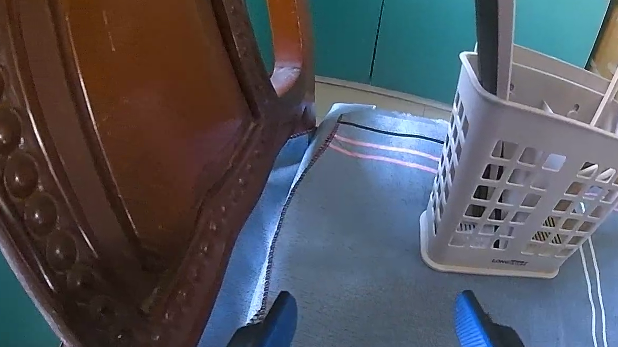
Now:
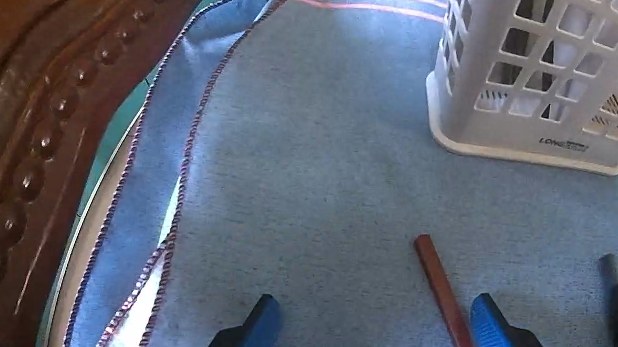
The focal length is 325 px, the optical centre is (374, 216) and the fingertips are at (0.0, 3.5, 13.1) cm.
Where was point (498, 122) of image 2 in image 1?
[464, 252]
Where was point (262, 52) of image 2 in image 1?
[313, 193]
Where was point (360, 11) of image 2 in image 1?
[377, 162]
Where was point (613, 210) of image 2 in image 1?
[546, 305]
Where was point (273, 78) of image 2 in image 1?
[321, 214]
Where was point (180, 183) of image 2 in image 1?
[265, 280]
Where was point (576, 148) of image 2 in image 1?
[518, 264]
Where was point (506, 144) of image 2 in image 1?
[469, 264]
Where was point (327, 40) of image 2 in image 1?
[356, 186]
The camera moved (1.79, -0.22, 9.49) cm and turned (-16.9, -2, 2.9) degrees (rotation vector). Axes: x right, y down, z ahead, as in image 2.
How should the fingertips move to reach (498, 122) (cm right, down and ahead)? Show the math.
Same point in image 1: (464, 252)
Lens distortion: too large to triangulate
Depth by eye: about 14.2 cm
Right of the camera: about 5.9 cm
Down from the camera: about -4.5 cm
From the fingertips = (right, down, depth) - fingertips = (5.9, -4.5, 14.2) - (0.0, 3.5, 13.1) = (5.9, -8.0, 1.1) cm
Between the fingers? no
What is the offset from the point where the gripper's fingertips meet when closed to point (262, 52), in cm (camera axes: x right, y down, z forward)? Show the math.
Same point in image 1: (313, 193)
Lens distortion: too large to triangulate
Depth by eye: about 15.7 cm
Right of the camera: about -6.2 cm
Down from the camera: about -9.1 cm
From the fingertips = (right, down, depth) - fingertips = (-6.2, -9.1, 15.7) - (0.0, 3.5, 13.1) = (-6.2, -12.6, 2.6) cm
Between the fingers? no
